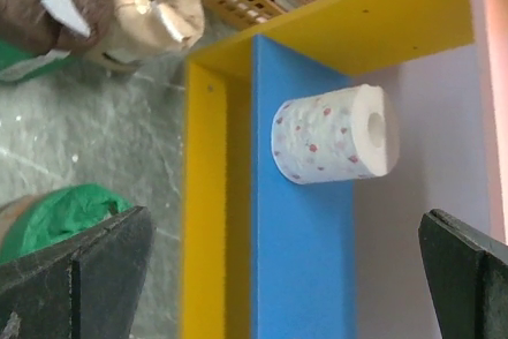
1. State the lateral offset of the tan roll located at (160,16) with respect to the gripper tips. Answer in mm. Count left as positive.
140
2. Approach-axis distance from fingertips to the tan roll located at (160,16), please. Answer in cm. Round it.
31
